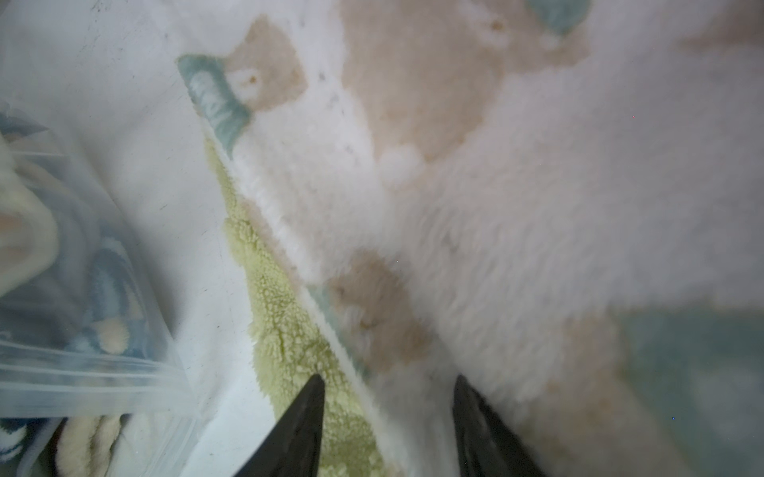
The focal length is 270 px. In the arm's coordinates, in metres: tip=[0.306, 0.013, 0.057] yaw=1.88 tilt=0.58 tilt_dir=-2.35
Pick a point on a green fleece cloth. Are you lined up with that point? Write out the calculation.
Green fleece cloth: at (293, 351)
Going straight down, the gripper lands at: (412, 342)
Gap right in the image ~ -0.055 m
Gap up in the image ~ -0.002 m
Image right, in the arm's axes = (cos(yaw), sin(yaw)) = (cos(1.88), sin(1.88)) = (-0.304, 0.953)
Image up, in the arm's axes = (-sin(yaw), cos(yaw)) = (-0.953, -0.304)
Move = gap right * image right + gap up * image up = -0.055 * (-0.304, 0.953) + (-0.002) * (-0.953, -0.304) = (0.019, -0.052) m
Target = tip + move = (0.306, 0.013) + (0.019, -0.052) = (0.325, -0.039) m
Distance to move = sqrt(0.019**2 + (-0.052)**2) = 0.055 m
Lined up (within 0.02 m)? 0.055 >= 0.02, so no
